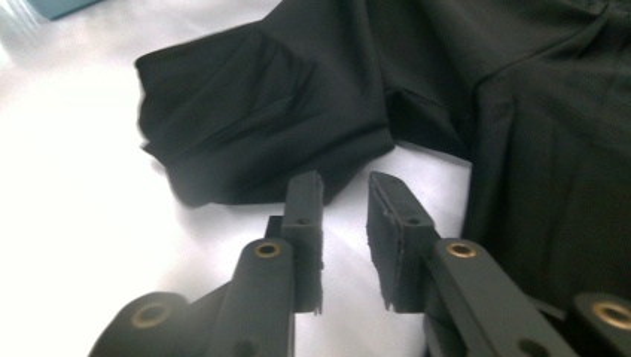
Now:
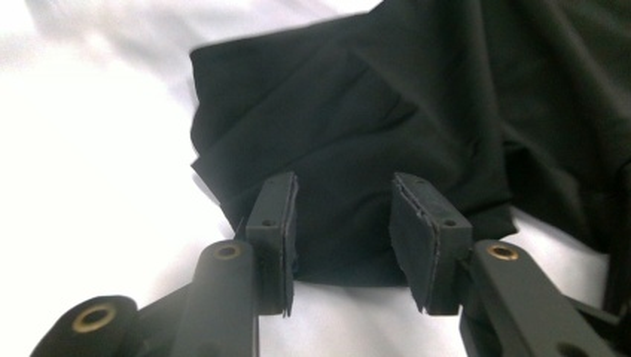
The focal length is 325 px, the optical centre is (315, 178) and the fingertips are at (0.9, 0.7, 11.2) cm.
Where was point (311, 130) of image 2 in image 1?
[244, 108]
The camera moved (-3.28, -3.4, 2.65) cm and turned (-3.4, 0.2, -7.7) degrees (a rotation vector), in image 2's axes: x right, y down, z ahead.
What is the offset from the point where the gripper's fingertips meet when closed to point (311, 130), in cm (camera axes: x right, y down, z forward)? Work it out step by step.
Match in image 1: (244, 108)
Lens distortion: small
With the camera's turn undone = (244, 108) rotated by (3.4, -0.2, 7.7) degrees = (253, 78)
Shift in x = 253 − 311 = -58 px
Pixels from centre = 253 − 315 = -62 px
Depth = (focal length × move right − pixels from centre × move ahead) ÷ shift = (325 × (-3.28) − (-62) × 2.65) ÷ (-58) = (-1066 − (-164.3)) ÷ (-58) = -901.7 ÷ (-58) = 15.5 cm
Right of the camera = (x − centre x) × depth ÷ focal length = (311 − 315) × 15.5 ÷ 325 = -0.2 cm
Down from the camera = (y − centre y) × depth ÷ focal length = (130 − 178) × 15.5 ÷ 325 = -2.3 cm
Offset = (right, down, depth) − fingertips = (-0.2, -2.3, 15.5) − (0.9, 0.7, 11.2) = (-1.1, -3.0, 4.3) cm
Would closing now pinch that exact spot? no
